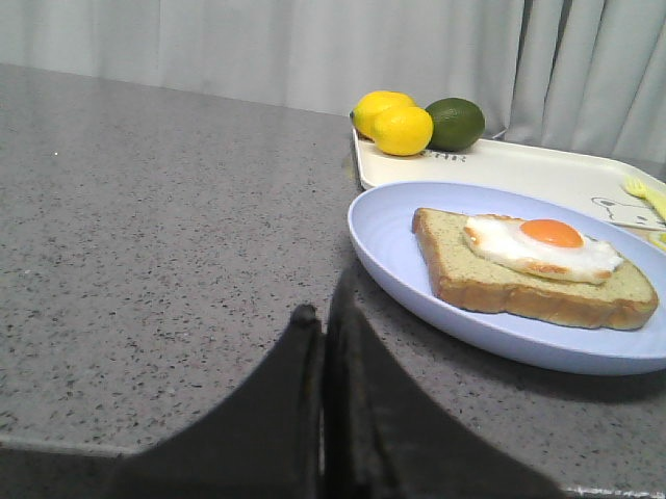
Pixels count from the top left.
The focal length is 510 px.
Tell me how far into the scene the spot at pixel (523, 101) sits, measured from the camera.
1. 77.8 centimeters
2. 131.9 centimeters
1.

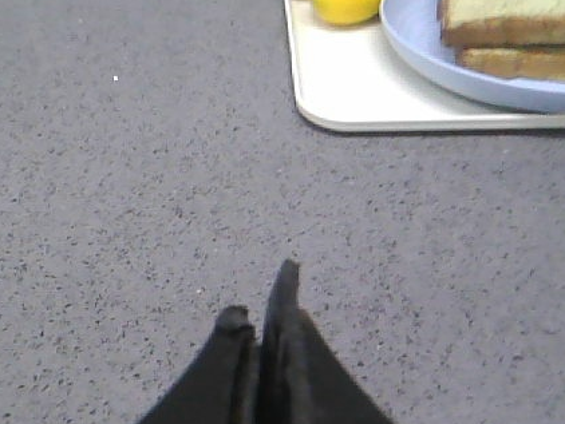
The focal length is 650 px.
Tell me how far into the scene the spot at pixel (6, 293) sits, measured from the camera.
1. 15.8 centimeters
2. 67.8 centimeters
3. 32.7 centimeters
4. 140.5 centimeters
3.

